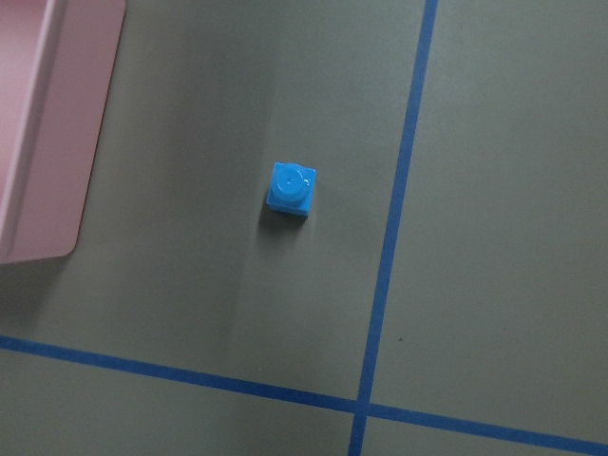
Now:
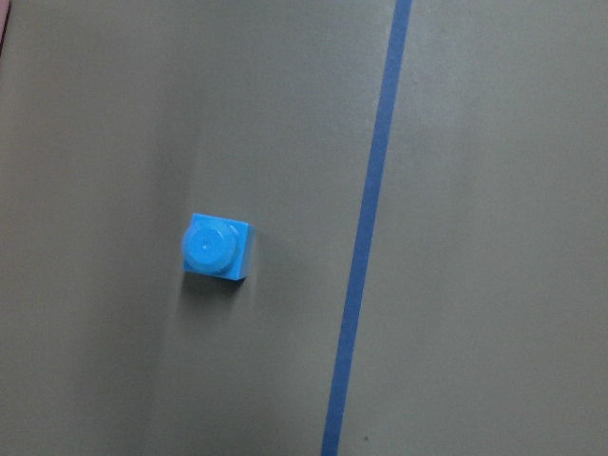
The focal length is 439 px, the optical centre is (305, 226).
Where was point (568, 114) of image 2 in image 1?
[559, 92]
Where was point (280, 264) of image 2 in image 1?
[334, 207]
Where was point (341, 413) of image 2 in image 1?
[381, 320]
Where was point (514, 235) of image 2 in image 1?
[516, 185]
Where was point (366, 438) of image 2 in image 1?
[400, 339]
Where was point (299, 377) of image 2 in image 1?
[349, 292]
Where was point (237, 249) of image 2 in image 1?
[309, 187]
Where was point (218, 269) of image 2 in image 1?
[296, 199]
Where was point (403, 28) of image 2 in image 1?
[430, 26]
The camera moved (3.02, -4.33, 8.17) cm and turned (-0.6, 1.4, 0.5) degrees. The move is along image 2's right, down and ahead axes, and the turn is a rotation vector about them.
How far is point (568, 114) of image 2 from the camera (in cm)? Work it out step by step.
Match in image 1: (559, 92)
Lens distortion: small
Corrected for the turn = (559, 92) rotated by (0.6, -1.4, -0.5) degrees = (544, 87)
Disparity in y = 87 - 114 = -27 px
Pixels from centre = 87 - 226 = -139 px
Depth = (focal length * move down - pixels from centre * move ahead) / disparity = (439 * (-4.33) - (-139) * 8.17) / (-27) = (-1900.87 - (-1135.63)) / (-27) = -765.24 / (-27) = 28.3 cm
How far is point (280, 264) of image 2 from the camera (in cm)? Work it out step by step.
Match in image 1: (334, 207)
Lens distortion: small
Corrected for the turn = (334, 207) rotated by (0.6, -1.4, -0.5) degrees = (323, 202)
Disparity in y = 202 - 264 = -62 px
Pixels from centre = 202 - 226 = -24 px
Depth = (focal length * move down - pixels from centre * move ahead) / disparity = (439 * (-4.33) - (-24) * 8.17) / (-62) = (-1900.87 - (-196.08)) / (-62) = -1704.79 / (-62) = 27.5 cm
